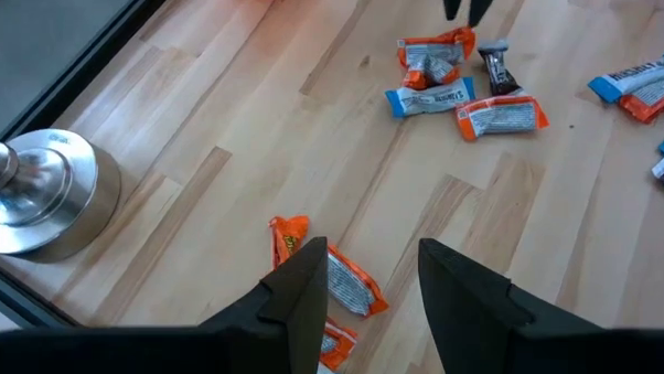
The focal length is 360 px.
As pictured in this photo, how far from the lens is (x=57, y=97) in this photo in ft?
1.316

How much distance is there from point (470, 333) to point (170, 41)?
1.554 feet

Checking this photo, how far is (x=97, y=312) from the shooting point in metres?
0.323

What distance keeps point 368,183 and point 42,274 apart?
0.321 m

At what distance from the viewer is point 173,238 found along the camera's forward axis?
0.342 m

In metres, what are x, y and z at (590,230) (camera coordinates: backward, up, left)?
(-0.310, -0.038, -0.231)

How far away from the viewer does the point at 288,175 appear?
1.167 ft

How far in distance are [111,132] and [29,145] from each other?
7.1 centimetres

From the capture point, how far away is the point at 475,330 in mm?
69

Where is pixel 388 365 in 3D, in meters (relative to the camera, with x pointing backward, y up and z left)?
(-0.286, -0.145, -0.046)

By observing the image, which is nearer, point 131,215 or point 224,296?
point 224,296

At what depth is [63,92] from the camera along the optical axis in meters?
0.404

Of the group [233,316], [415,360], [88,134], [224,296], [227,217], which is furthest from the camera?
[88,134]

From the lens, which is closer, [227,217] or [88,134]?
[227,217]

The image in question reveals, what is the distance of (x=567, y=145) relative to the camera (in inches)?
13.44

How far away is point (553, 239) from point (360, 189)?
7.03 inches

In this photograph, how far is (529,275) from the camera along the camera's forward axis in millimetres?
301

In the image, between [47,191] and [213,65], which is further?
[213,65]

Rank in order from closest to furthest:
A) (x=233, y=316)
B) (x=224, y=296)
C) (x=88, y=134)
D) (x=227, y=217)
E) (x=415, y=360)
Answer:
(x=233, y=316), (x=415, y=360), (x=224, y=296), (x=227, y=217), (x=88, y=134)

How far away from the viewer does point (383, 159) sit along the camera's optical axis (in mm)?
353

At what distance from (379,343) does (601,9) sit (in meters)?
0.440

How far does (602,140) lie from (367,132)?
230mm

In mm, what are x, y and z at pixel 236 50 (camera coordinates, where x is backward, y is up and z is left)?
(-421, 160, 112)
